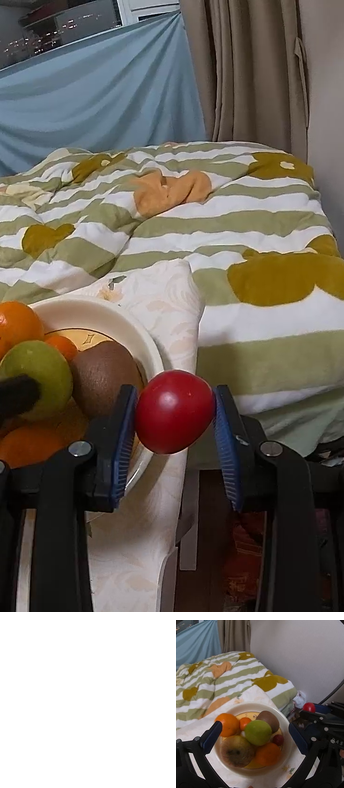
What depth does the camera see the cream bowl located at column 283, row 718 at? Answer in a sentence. Relative to the camera, the cream bowl located at column 283, row 718 sits at a depth of 20.2 cm.
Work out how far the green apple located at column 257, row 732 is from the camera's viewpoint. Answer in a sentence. The green apple located at column 257, row 732 has a depth from the camera of 13.6 cm.
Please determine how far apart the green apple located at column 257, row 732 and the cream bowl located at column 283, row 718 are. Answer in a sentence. Between the green apple located at column 257, row 732 and the cream bowl located at column 283, row 718, the distance is 9.4 cm.
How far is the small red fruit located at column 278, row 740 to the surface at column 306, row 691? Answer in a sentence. As the crow flies, the small red fruit located at column 278, row 740 to the surface at column 306, row 691 is 60.1 cm.
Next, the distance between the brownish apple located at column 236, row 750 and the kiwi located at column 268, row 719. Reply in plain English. Straight-line distance, the brownish apple located at column 236, row 750 to the kiwi located at column 268, row 719: 9.8 cm.
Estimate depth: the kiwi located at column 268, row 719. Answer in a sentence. The camera sees the kiwi located at column 268, row 719 at a depth of 18.4 cm.
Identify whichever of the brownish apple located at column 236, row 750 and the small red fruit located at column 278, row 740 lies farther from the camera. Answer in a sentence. Of the brownish apple located at column 236, row 750 and the small red fruit located at column 278, row 740, the one farther from the camera is the small red fruit.
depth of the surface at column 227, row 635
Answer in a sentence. The estimated depth of the surface at column 227, row 635 from the camera is 70.5 cm.
